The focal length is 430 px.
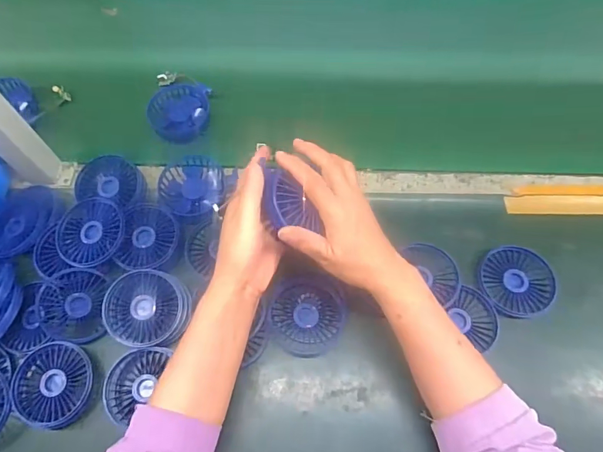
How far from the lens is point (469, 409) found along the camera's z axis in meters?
0.40

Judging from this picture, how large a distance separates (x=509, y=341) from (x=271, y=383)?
30.4 cm

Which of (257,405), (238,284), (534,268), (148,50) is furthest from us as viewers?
(148,50)

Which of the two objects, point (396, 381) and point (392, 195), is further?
point (392, 195)

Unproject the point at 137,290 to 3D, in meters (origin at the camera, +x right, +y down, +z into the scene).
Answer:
(-0.196, 0.077, 0.493)

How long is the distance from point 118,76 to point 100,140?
10.5 centimetres

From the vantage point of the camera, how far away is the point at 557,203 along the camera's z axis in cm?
57.4

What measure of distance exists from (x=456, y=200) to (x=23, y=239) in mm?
563

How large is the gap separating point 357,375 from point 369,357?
2.5 cm

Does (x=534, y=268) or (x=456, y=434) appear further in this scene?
(x=534, y=268)

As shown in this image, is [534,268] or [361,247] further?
[534,268]

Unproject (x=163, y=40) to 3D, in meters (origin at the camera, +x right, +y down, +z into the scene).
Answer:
(-0.225, -0.299, 0.679)

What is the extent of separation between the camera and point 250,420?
46.8 cm

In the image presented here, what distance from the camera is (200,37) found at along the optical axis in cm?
70.1

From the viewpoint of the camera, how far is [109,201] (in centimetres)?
52.6

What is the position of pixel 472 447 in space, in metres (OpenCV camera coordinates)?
(0.154, 0.201, 0.393)

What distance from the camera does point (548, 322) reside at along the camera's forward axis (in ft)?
1.76

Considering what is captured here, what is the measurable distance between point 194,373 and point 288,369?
13.9cm

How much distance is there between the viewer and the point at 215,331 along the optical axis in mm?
385

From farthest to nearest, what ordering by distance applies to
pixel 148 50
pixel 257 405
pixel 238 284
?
1. pixel 148 50
2. pixel 257 405
3. pixel 238 284

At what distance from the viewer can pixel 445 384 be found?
405 mm

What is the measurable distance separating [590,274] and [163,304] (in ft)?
1.72

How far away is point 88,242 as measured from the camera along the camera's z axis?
506 mm
